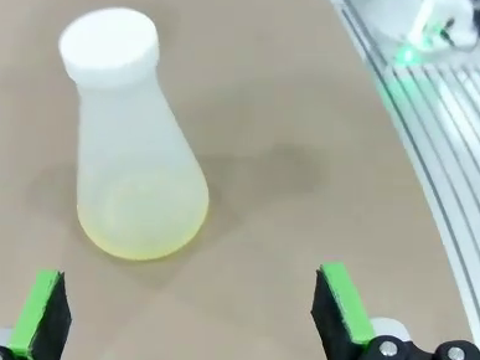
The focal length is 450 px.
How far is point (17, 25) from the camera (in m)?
0.537
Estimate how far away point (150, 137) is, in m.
0.257
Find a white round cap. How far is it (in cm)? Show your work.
Location: (108, 44)
Edge pixels: (63, 60), (158, 36)
Size in pixels = sqrt((158 - 63)^2 + (60 - 36)^2) = 98 px
Real size: about 5.0 cm
Depth = focal length * real size / size in pixels = 450 * 5.0 / 98 = 23.0 cm
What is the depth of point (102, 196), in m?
0.284
